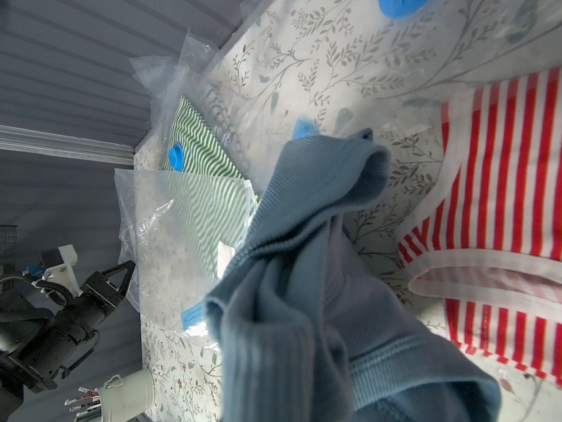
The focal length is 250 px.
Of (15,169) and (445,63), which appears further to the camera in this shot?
(15,169)

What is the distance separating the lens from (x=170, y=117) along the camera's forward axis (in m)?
0.539

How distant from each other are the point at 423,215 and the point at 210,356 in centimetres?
42.9

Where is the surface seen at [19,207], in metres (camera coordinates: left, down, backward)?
(0.683, -0.010, -0.632)

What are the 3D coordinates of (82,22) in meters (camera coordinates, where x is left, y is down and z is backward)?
(0.318, -0.282, -0.382)

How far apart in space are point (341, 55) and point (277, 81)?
0.102 m

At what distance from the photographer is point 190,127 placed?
0.428 m

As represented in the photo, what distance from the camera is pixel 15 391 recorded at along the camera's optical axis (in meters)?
0.320

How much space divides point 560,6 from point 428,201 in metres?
0.144

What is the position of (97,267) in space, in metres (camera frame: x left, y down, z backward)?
(0.545, 0.154, -0.727)

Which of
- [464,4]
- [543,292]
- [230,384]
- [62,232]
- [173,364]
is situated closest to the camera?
[230,384]

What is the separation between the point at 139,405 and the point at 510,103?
2.786 feet

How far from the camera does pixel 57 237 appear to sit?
676 mm

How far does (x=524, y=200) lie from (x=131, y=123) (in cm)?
81.0

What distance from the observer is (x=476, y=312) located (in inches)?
7.71

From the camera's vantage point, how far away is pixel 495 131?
0.186 m

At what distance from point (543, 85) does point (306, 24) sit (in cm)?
24.8

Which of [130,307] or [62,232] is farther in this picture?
[130,307]

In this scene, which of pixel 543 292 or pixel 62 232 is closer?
pixel 543 292

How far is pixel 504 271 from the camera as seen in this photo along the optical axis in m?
0.185

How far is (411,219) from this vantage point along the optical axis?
8.97 inches

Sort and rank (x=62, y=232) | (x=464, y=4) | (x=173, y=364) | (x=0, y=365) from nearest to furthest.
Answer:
(x=464, y=4) < (x=0, y=365) < (x=173, y=364) < (x=62, y=232)

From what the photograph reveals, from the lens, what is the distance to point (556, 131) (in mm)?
164
